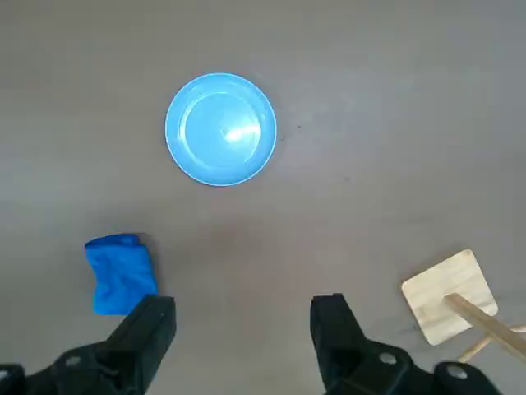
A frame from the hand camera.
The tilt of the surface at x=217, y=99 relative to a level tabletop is 1°.
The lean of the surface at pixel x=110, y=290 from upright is 70°.
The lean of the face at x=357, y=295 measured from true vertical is 90°.
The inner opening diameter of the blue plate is 18.4 centimeters.
